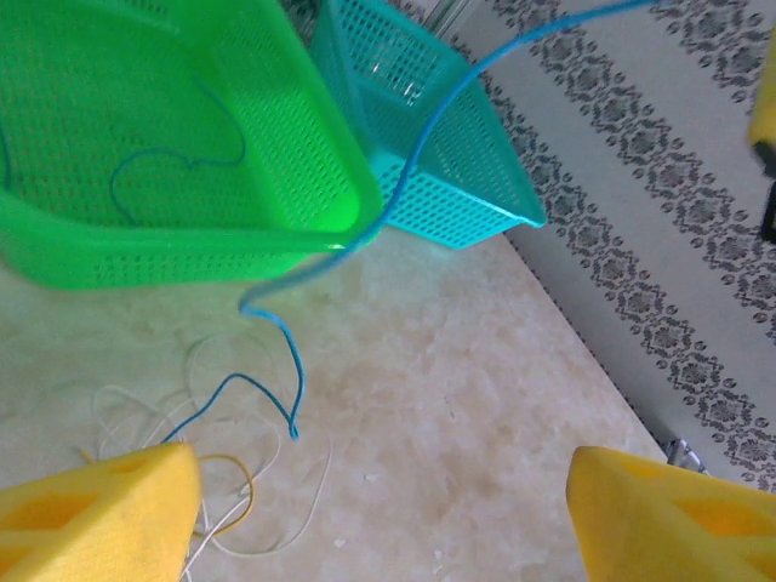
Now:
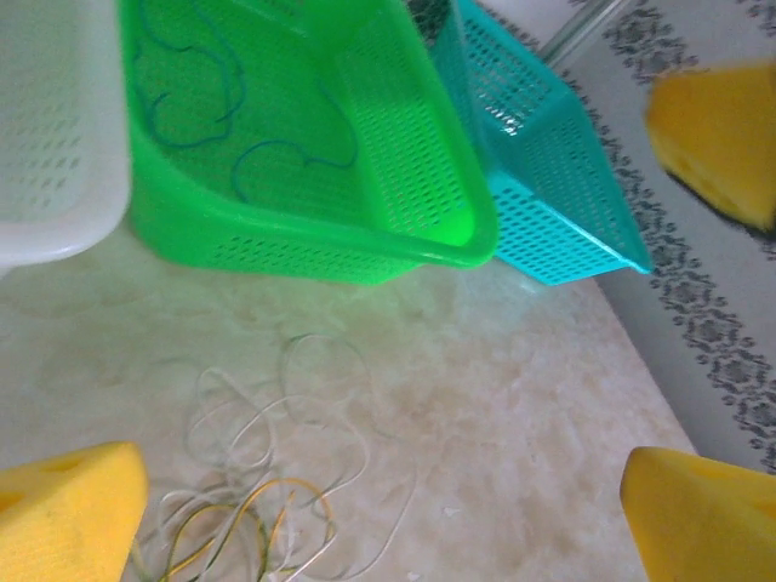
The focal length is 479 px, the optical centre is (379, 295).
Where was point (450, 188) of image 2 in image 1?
[334, 174]
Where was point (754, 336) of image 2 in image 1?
[649, 268]
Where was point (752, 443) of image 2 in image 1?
[658, 364]
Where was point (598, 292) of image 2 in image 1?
[509, 248]
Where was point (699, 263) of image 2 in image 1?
[595, 208]
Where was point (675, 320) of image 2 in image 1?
[583, 263]
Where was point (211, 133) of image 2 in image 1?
[82, 150]
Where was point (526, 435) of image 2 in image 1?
[444, 395]
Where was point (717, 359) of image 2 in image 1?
[621, 294]
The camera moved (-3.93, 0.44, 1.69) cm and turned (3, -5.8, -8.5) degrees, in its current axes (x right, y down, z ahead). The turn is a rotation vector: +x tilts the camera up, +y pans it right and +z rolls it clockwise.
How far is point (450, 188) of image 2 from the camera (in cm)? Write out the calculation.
Match in image 1: (334, 174)
Lens distortion: small
With the camera's turn undone = (334, 174) rotated by (-3, 5.8, 8.5) degrees = (399, 199)
Parallax in x = 399 - 450 = -51 px
Pixels from centre = 399 - 379 = 20 px
Depth = (focal length · move right - pixels from centre · move ahead) / parallax = (479 · (-3.93) - 20 · 1.69) / (-51) = (-1882.47 - 33.8) / (-51) = -1916.27 / (-51) = 37.6 cm
